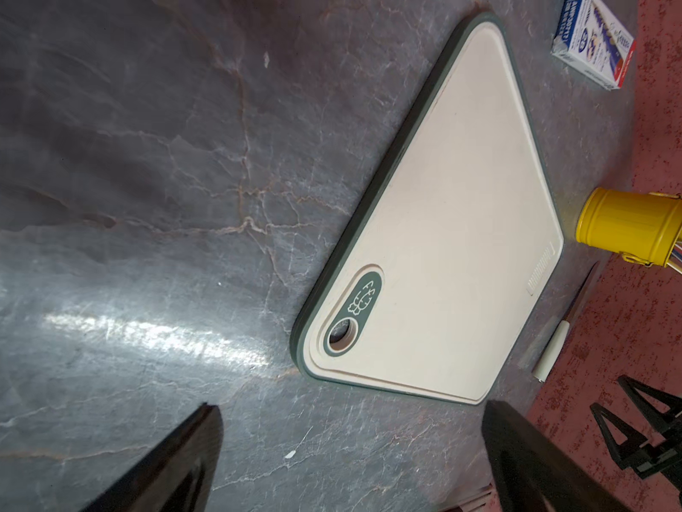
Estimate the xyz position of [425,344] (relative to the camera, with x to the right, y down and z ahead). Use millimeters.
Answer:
(85, 83, 285)

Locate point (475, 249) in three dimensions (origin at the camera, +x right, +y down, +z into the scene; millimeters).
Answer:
(135, -6, 282)

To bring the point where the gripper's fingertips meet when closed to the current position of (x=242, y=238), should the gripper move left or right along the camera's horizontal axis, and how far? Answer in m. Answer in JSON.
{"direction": "left", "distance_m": 0.056}

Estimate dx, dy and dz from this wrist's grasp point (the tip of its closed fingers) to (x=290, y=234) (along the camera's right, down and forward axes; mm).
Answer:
(-33, -62, 75)

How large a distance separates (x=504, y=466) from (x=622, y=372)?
0.840 metres

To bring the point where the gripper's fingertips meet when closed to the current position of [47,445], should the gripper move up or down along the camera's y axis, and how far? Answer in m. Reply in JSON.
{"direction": "down", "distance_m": 0.030}

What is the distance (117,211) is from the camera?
12.2 centimetres

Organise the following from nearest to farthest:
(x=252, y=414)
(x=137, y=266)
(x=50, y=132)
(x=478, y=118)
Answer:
(x=50, y=132)
(x=137, y=266)
(x=252, y=414)
(x=478, y=118)

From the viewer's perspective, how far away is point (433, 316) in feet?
0.909

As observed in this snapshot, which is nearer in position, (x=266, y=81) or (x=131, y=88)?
(x=131, y=88)

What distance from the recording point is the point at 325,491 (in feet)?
0.904

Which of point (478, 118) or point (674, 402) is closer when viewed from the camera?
point (478, 118)

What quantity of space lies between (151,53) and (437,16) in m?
0.167

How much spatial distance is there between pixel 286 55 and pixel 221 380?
0.170 meters

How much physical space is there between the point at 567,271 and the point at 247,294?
1.949ft

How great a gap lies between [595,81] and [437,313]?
0.339 m

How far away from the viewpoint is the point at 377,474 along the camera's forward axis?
1.073 feet

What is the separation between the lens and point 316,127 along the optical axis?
0.158 m

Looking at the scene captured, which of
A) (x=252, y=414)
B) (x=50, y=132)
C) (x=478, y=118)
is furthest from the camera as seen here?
(x=478, y=118)

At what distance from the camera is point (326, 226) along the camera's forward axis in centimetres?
18.3

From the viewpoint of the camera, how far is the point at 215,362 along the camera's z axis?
16.9cm

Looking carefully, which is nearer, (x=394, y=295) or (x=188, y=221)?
(x=188, y=221)

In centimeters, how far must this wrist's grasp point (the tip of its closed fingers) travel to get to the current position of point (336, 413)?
17.1

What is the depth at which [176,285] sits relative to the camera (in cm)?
14.4

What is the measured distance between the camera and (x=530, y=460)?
70mm

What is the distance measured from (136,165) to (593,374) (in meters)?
0.935

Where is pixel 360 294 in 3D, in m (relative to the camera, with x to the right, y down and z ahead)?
(0.015, 0.026, 0.207)
